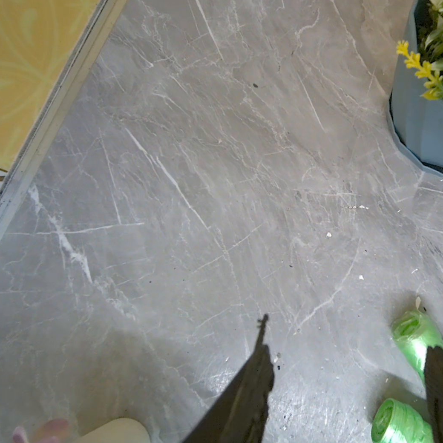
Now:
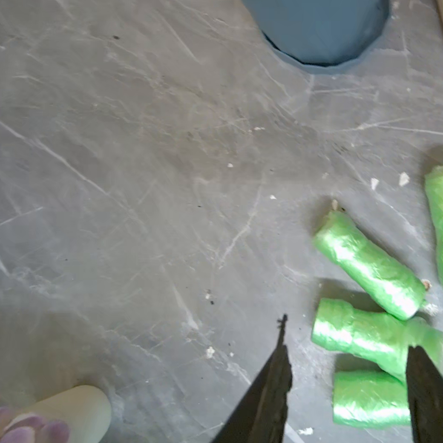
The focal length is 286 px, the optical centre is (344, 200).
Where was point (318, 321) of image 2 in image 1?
[391, 428]
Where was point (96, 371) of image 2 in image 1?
[146, 406]
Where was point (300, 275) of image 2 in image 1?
[369, 364]
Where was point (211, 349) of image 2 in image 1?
hidden
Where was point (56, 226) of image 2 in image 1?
[150, 246]
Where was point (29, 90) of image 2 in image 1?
[163, 110]
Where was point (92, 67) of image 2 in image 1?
[226, 106]
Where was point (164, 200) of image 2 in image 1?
[258, 250]
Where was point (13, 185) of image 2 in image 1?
[122, 194]
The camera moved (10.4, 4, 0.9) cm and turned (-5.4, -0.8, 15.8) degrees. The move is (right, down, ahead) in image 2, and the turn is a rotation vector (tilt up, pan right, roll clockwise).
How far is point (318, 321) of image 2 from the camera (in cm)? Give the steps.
In image 1: (391, 428)
Lens distortion: small, but non-square pixels can throw off triangulation
Depth by eye ≈ 23.4 cm
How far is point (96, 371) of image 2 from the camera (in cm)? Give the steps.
In image 1: (146, 406)
Lens distortion: small, but non-square pixels can throw off triangulation
Depth by eye ≈ 25.7 cm
